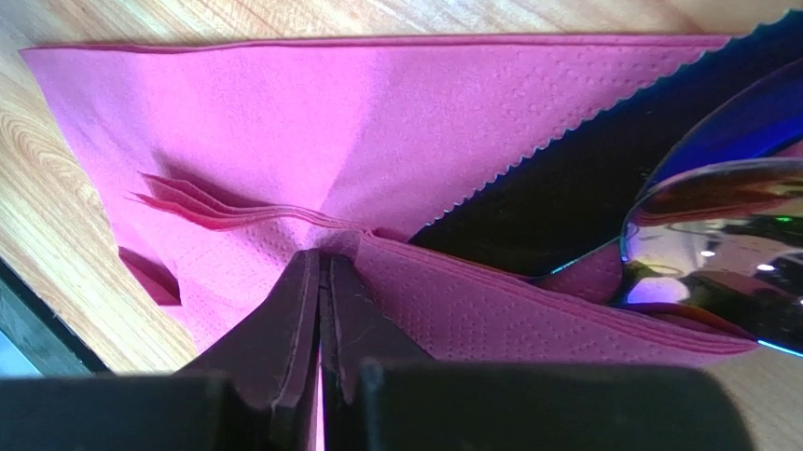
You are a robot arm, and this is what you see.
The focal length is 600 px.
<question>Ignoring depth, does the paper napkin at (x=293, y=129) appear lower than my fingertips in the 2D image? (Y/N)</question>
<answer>N.</answer>
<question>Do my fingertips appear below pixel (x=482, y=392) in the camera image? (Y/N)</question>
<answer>N.</answer>
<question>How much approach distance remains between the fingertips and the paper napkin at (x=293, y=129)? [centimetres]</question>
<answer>1.2 centimetres forward.</answer>
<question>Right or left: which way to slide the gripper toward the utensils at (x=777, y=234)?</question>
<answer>Right, as far as I can tell.</answer>
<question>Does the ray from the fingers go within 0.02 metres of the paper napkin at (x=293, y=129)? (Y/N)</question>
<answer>N.</answer>
